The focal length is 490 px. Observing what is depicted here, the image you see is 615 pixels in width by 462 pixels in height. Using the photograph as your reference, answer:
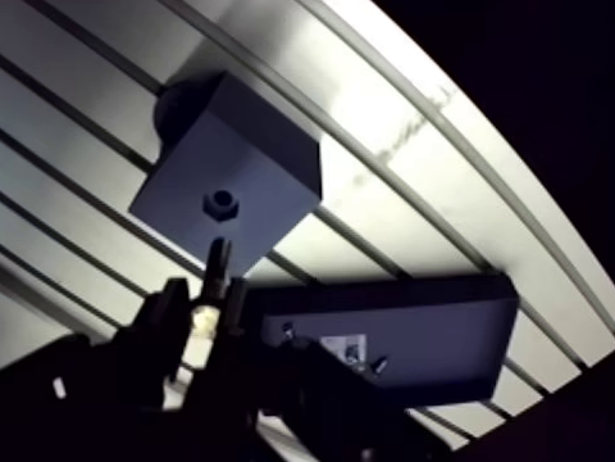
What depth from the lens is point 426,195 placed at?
0.326 meters

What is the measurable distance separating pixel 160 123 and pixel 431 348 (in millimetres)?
280

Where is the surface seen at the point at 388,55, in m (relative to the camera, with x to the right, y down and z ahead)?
(0.048, -0.103, 0.274)

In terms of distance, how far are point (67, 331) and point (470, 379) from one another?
0.368 metres

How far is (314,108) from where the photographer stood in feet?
0.990

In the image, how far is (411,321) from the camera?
384 mm

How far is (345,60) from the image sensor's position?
27.7cm

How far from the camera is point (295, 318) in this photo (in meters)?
0.347

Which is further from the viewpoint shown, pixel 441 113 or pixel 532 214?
pixel 532 214

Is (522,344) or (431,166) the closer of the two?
(431,166)

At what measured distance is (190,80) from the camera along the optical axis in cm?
28.2

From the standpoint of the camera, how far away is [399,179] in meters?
0.329

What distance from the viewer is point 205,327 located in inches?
6.78

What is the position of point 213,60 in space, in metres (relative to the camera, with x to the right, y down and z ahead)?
(-0.055, -0.101, 0.276)

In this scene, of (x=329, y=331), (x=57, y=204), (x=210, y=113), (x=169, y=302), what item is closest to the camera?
(x=169, y=302)

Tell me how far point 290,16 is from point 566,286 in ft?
0.998

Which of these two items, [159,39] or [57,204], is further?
[57,204]

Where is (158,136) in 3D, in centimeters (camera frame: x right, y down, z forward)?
(-9.2, -5.9, 29.2)

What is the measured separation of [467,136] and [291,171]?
0.426 ft

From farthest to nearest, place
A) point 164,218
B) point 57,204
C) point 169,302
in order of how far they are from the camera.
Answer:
point 57,204 > point 164,218 > point 169,302

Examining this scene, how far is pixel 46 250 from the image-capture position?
0.354 metres

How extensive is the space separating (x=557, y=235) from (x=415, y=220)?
0.388 feet

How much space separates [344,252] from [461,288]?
9.3cm
